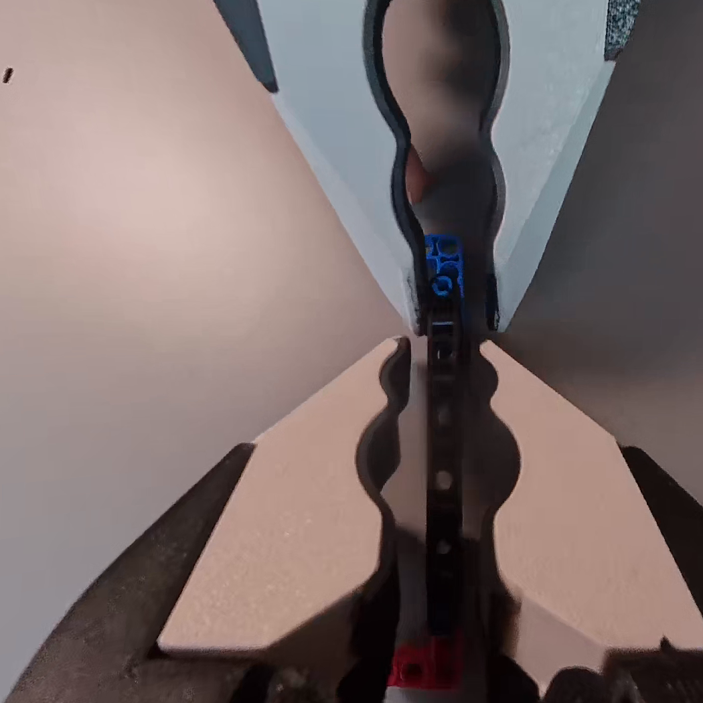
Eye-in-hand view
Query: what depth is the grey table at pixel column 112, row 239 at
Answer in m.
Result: Approx. 0.204 m.
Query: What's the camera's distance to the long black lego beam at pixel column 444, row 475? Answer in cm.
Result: Approx. 13.0 cm.
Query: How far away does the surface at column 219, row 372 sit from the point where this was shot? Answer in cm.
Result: Approx. 17.8 cm.
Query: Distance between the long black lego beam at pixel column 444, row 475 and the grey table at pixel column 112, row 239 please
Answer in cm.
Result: Approx. 14.3 cm.
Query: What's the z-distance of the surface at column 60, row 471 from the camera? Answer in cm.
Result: Approx. 18.5 cm.
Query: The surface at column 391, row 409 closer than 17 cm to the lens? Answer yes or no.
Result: Yes.
